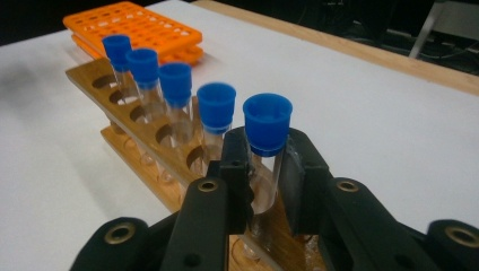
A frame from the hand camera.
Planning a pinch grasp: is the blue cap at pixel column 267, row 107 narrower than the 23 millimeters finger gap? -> Yes.
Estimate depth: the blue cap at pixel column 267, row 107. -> 75 millimeters.
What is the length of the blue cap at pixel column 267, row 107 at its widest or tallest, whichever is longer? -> 19 millimeters.
